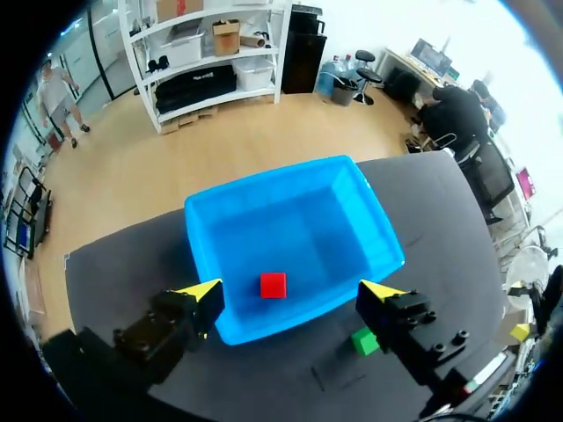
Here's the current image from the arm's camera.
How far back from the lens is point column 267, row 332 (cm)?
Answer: It's 14.8 cm away.
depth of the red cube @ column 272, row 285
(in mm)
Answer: 200 mm, roughly.
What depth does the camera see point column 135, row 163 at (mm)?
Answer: Estimated at 1052 mm.
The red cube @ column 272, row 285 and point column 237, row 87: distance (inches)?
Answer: That's roughly 66.4 in.
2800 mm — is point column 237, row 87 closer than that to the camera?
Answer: yes
